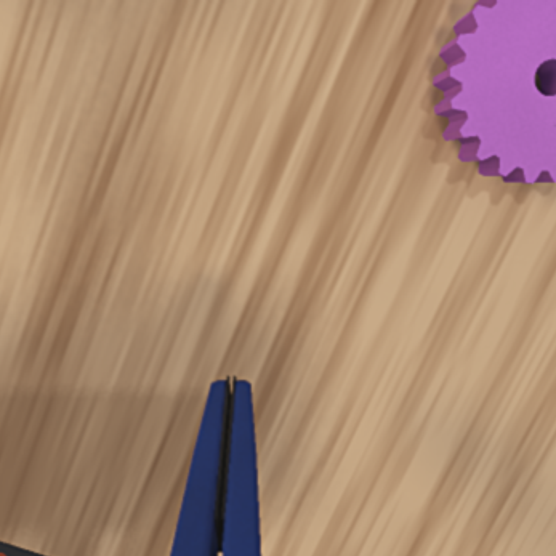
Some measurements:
gripper advance to level with the surface at 133,220 (cm) = 5.5
L/R offset from the jaws to the surface at 133,220 (cm; use signs: + is right) = -3.1
the surface at 87,452 left or right of hand = left
the surface at 87,452 distance along gripper axis (cm) = 1.8
the surface at 481,335 lateral offset from the fingertips (cm; positive means right) = +7.2
gripper advance to level with the surface at 481,335 (cm) = 4.1
